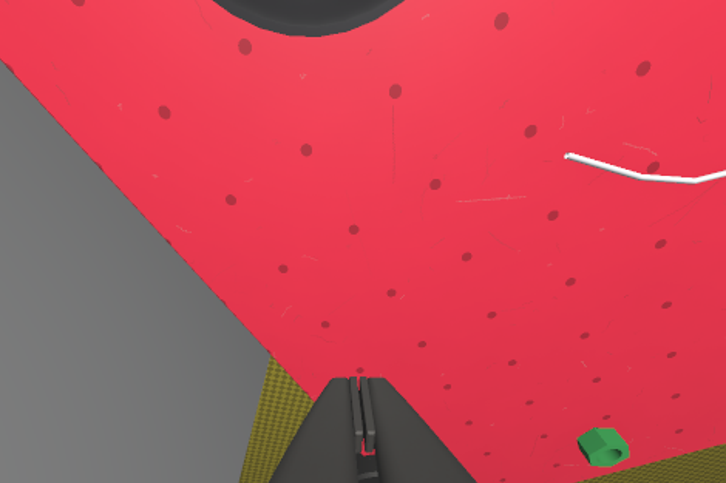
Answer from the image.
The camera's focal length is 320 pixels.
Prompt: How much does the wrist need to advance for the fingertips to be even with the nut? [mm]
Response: Around 97 millimetres

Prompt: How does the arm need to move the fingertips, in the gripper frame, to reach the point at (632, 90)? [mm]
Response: Right: 146 millimetres, up: 83 millimetres, forward: 114 millimetres

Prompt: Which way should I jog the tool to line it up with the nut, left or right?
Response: Right

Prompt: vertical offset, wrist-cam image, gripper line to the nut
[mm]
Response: Down: 183 millimetres

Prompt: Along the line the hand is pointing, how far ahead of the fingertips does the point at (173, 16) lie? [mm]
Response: Around 121 millimetres

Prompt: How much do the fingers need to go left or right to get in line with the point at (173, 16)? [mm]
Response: Left: 79 millimetres

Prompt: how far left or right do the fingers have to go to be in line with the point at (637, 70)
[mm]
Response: Right: 145 millimetres

